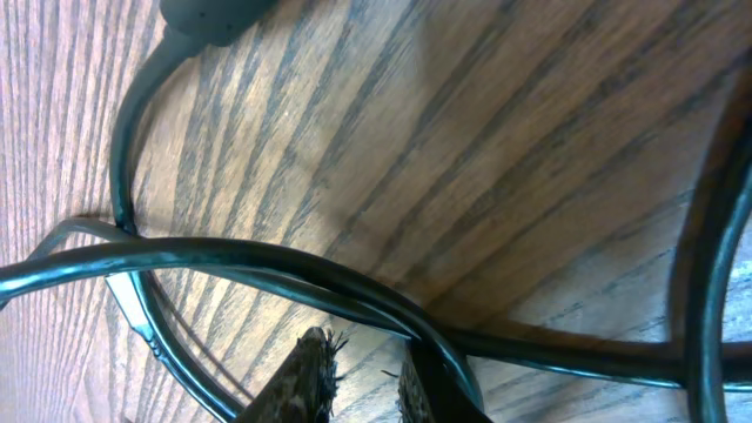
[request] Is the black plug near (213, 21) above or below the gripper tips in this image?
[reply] Above.
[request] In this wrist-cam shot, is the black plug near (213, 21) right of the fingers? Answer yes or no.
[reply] No.
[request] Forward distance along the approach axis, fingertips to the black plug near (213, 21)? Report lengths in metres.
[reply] About 0.009 metres.
